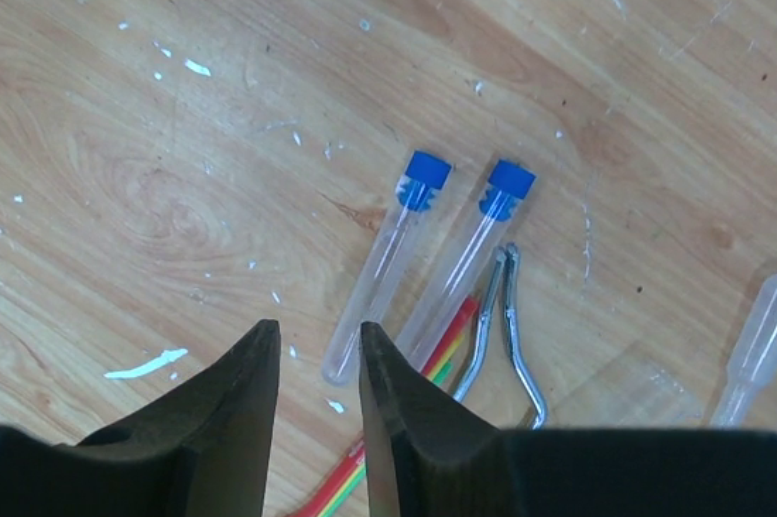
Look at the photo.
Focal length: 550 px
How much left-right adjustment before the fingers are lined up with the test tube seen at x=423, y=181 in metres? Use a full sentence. Taken left-right from the claw, the test tube seen at x=423, y=181 is located 0.031 m to the right.
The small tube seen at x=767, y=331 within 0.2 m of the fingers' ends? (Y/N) Y
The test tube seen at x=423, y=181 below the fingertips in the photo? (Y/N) N.
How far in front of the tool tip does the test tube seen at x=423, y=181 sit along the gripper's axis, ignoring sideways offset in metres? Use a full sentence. The approach-axis offset between the TCP and the test tube seen at x=423, y=181 is 0.045 m.
